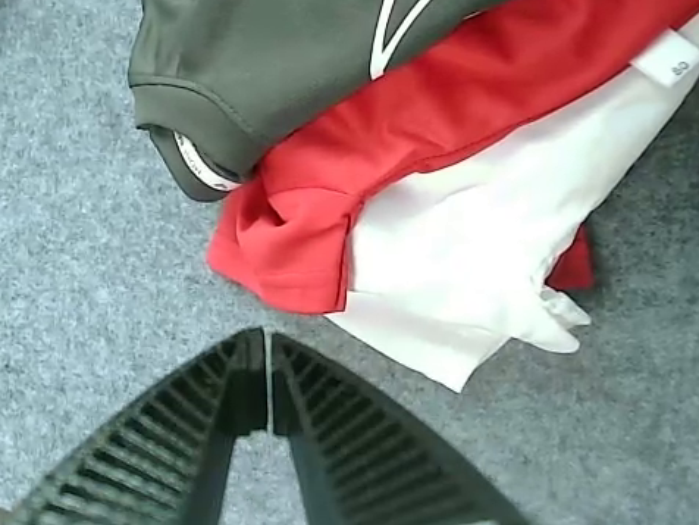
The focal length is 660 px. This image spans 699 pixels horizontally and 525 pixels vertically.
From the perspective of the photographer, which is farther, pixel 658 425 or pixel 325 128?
pixel 658 425

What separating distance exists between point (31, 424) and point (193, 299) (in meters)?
0.129

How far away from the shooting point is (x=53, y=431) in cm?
36.5

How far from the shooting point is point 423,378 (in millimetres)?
298

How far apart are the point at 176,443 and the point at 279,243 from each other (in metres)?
0.162

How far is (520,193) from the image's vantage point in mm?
236

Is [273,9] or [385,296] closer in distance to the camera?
[273,9]

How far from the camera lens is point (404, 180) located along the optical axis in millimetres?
244

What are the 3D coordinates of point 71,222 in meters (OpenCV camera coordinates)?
(-0.153, -0.022, 0.355)

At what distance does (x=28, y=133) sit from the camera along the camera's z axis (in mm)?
360

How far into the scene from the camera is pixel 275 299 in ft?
0.910

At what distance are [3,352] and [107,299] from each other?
80 mm

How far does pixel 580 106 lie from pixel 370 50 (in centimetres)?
7.3

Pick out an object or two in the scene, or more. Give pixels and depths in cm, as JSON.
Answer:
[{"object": "white shirt", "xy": [497, 249], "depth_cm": 23.9}]

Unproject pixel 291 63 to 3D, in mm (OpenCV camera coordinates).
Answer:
(-20, -69, 229)

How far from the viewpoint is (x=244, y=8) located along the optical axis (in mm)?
236

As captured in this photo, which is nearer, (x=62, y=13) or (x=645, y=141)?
(x=645, y=141)

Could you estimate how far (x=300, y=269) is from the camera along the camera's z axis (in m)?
0.255
